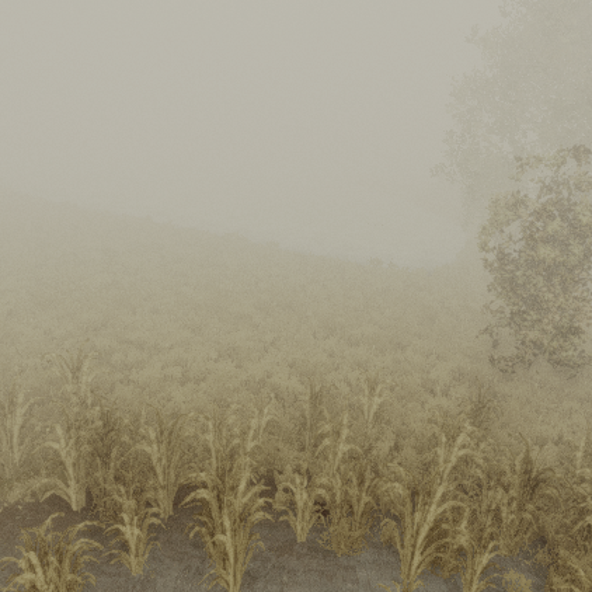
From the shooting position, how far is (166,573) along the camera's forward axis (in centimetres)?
678

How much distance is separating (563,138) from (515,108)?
3694 millimetres

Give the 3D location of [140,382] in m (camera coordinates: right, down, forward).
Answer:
(-3.27, 1.77, 10.15)

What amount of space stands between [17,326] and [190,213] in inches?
817

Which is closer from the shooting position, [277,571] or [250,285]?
[277,571]

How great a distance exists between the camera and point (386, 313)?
1535 centimetres

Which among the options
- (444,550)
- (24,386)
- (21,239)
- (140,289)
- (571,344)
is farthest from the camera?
(21,239)

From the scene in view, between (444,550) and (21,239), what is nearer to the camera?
(444,550)

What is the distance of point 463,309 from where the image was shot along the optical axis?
15626mm

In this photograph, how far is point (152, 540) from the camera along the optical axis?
23.7 ft

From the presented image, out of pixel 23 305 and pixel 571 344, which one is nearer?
pixel 571 344

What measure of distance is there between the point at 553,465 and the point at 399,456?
9.83 feet

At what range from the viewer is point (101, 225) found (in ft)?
78.8

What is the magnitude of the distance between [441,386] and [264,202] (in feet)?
108

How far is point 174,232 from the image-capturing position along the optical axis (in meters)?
23.5

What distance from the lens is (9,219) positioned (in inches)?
917

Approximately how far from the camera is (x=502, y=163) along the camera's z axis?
68.2ft

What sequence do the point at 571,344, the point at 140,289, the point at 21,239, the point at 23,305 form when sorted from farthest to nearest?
1. the point at 21,239
2. the point at 140,289
3. the point at 23,305
4. the point at 571,344

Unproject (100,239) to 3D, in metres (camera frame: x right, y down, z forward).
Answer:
(-8.83, -2.70, 20.98)

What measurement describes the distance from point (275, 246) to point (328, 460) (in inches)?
617
